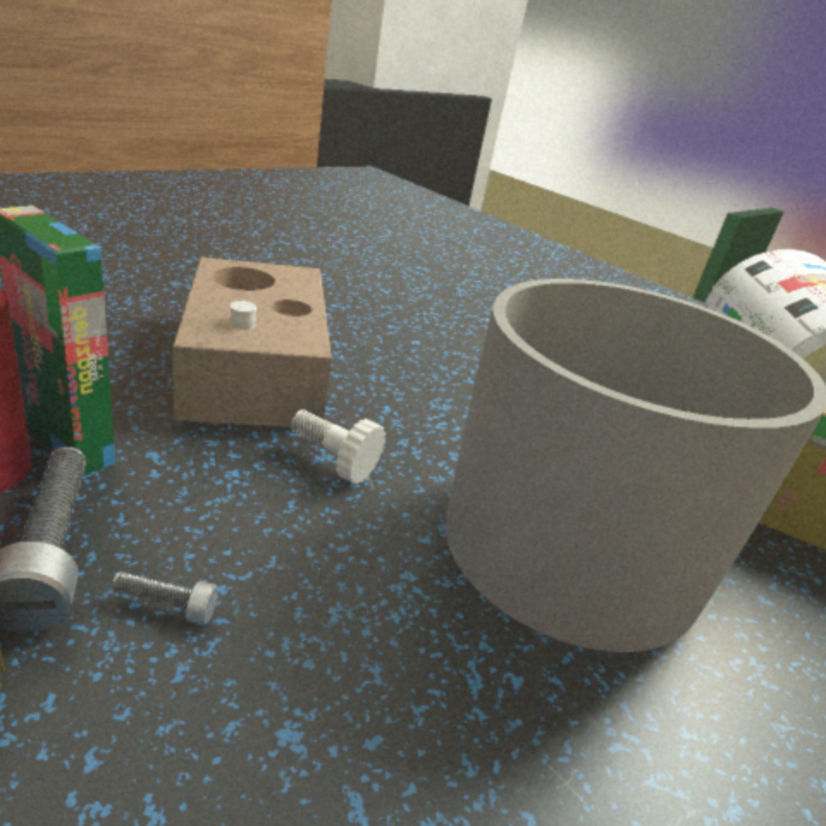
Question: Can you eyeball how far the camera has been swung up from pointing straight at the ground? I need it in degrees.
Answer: 60 degrees.

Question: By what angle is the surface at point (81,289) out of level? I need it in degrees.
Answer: 90 degrees.

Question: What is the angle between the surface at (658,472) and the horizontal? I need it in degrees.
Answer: 89 degrees.

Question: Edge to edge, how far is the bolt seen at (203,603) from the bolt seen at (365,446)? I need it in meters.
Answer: 0.07 meters.

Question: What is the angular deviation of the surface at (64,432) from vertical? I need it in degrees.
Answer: 0 degrees.

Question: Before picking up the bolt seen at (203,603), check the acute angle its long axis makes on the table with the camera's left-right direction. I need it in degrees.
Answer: 7 degrees.

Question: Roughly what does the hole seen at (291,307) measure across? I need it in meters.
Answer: 0.02 meters.

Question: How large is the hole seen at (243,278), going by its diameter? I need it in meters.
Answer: 0.03 meters.

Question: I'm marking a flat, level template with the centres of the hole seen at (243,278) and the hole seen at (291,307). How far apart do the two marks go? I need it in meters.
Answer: 0.04 meters.

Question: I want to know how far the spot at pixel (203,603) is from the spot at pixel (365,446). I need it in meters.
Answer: 0.09 meters.

